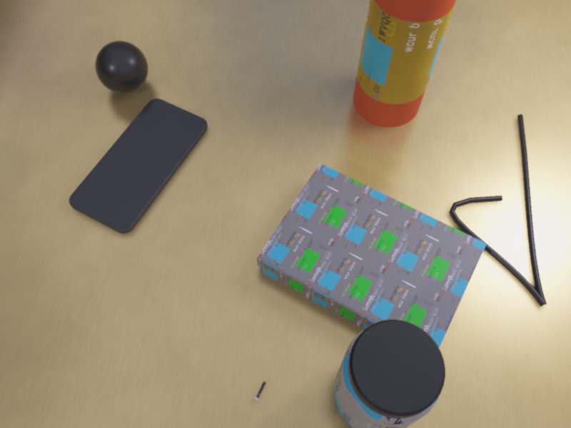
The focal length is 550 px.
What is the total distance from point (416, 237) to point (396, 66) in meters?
0.165

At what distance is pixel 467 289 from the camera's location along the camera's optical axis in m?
0.522

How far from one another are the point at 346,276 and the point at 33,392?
0.951 feet

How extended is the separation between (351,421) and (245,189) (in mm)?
251

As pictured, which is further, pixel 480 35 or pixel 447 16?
pixel 480 35

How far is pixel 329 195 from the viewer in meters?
0.537

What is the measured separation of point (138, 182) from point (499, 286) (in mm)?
371

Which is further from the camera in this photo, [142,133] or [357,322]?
[142,133]

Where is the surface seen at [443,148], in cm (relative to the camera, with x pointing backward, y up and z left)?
(-59.9, 7.1, -17.2)

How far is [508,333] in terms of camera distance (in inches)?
19.80

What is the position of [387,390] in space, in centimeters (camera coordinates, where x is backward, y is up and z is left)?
(-37.7, -12.1, -7.0)

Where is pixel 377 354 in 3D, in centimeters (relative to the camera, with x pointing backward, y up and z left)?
(-38.9, -9.9, -6.5)

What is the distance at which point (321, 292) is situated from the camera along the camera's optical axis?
491 mm

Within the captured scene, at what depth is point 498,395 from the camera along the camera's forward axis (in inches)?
18.78

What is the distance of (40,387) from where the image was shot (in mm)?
478

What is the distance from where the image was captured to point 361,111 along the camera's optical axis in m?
0.612

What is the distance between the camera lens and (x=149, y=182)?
56.7 cm

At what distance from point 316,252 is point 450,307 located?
0.418ft

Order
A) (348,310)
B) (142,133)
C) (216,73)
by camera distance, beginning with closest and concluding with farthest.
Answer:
(348,310)
(142,133)
(216,73)

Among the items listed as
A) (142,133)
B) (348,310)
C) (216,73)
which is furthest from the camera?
(216,73)

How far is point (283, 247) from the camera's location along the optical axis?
0.511 metres

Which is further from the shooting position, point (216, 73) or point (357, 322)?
point (216, 73)

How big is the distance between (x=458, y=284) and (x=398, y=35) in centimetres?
23.0
